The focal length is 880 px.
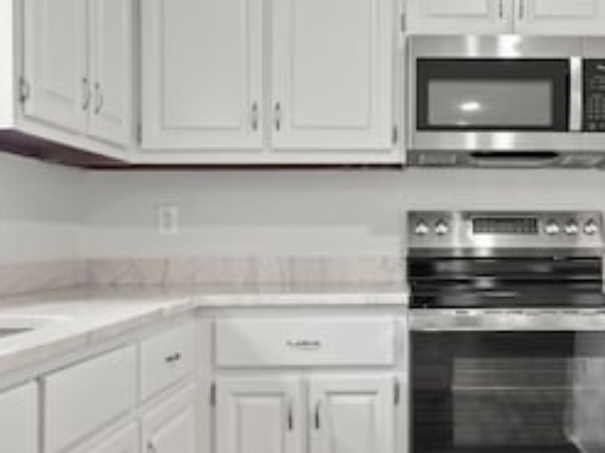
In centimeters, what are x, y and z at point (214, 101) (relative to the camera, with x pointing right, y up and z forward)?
(-30, 43, 314)

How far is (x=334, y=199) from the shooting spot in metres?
3.41

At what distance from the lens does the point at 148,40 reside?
3.14 m

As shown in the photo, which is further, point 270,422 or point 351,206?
point 351,206

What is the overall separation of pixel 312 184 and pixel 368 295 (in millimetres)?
791

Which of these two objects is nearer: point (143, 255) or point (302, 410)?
point (302, 410)

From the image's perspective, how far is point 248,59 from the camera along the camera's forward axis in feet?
10.2

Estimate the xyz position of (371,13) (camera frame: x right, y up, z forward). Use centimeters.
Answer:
(25, 74, 307)

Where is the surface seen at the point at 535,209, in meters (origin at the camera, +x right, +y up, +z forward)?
(0.90, 0.07, 3.30)

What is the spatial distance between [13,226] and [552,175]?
1906 millimetres

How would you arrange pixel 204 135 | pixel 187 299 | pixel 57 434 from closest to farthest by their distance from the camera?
pixel 57 434 → pixel 187 299 → pixel 204 135

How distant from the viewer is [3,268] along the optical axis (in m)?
2.79

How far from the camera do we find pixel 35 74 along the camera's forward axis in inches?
93.9

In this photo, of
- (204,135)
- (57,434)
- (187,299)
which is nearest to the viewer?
(57,434)

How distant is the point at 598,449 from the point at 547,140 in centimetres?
104

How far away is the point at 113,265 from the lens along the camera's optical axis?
3443 millimetres

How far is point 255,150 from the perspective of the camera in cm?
313

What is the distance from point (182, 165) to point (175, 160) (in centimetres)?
6

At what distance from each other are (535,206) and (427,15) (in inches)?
33.1

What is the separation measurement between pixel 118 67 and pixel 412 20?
1.00m

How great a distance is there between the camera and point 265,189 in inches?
135

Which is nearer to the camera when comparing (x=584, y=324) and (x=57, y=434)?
(x=57, y=434)

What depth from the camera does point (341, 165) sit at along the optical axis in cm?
319
